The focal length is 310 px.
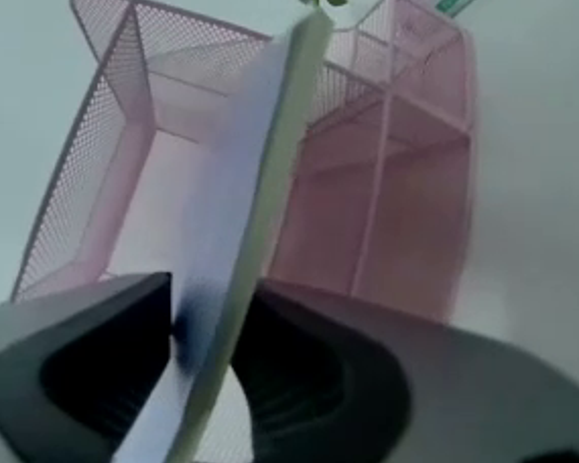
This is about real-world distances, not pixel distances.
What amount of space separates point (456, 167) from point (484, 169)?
0.062 ft

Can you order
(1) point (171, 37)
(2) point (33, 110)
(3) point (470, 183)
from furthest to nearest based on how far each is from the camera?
(2) point (33, 110) > (3) point (470, 183) > (1) point (171, 37)

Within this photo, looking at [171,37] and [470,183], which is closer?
[171,37]

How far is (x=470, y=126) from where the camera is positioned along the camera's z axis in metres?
0.201

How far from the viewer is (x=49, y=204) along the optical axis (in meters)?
0.121

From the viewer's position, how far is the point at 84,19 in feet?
0.438

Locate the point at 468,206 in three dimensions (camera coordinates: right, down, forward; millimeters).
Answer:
(119, -11, 205)

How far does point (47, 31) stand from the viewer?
14.06 inches

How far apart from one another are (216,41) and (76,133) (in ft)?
0.321

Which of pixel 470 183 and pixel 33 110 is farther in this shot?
pixel 33 110

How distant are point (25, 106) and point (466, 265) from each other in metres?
0.617

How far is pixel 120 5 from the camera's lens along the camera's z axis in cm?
11.7

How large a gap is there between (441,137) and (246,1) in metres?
0.491

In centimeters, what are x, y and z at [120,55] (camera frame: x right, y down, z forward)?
(-9.2, -9.5, 13.3)

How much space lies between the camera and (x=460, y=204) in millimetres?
207

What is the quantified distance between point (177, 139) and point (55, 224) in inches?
11.51

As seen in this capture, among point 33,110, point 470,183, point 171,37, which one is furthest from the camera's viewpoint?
point 33,110

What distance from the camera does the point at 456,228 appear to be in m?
0.208

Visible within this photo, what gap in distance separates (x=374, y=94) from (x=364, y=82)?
1.2 cm

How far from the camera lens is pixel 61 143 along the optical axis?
1.295 ft

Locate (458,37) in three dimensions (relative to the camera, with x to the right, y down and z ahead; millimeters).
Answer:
(139, -136, 203)

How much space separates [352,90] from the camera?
189mm
